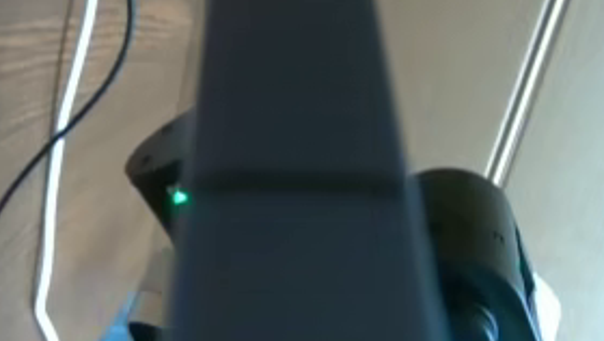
Which of the spot at (20, 333) and the spot at (128, 87) is at the greater distance from the camera?
Answer: the spot at (128, 87)
What's the additional depth of the spot at (568, 26) compared with the spot at (63, 154) (centimetres)?
Answer: about 31.3 cm
Which one is more in the foreground, the spot at (46, 169) or the spot at (372, 149)?
Answer: the spot at (372, 149)
How much distance separates the camera from the spot at (467, 20) (centimetres)?
Answer: about 89.7 cm
If I drew a straight line from the spot at (46, 169) to the spot at (128, 87), how long would it be (centimetres)?
Answer: about 18.4 cm
